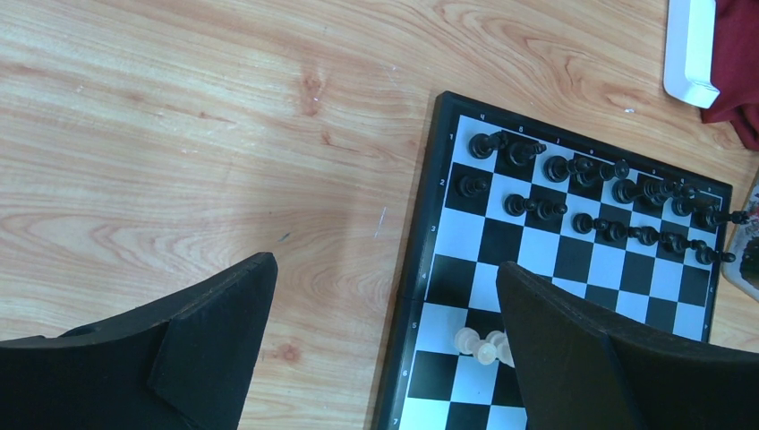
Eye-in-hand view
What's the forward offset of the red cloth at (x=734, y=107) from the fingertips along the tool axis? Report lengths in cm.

21.3 cm

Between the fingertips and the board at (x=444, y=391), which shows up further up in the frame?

the fingertips

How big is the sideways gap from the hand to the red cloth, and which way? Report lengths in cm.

right 30.1 cm

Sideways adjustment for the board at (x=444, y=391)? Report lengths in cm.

right 4.0 cm

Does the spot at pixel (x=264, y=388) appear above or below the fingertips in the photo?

below

